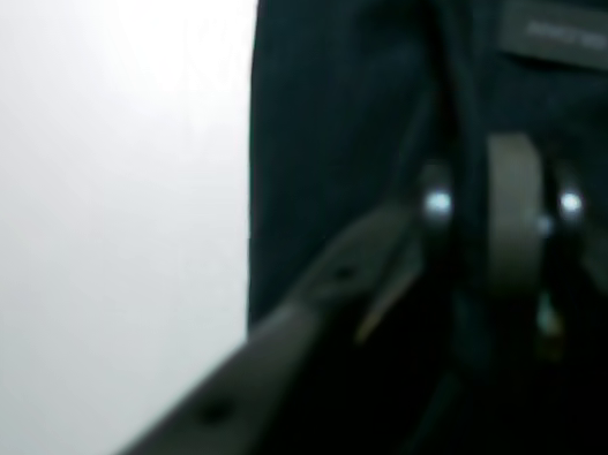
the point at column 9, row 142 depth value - 0.180 m
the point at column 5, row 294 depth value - 0.173 m
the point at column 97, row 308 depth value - 0.172 m
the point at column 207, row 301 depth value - 0.172 m
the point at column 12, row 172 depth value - 0.178 m
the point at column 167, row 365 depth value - 0.169 m
